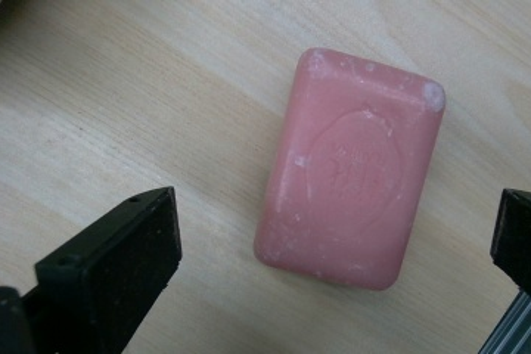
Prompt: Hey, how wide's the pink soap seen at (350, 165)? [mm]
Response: About 50 millimeters, judging by the image.

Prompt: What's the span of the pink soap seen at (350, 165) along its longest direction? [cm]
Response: It's 7.4 centimeters long.

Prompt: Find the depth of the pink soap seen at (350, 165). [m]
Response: Close to 0.104 meters.

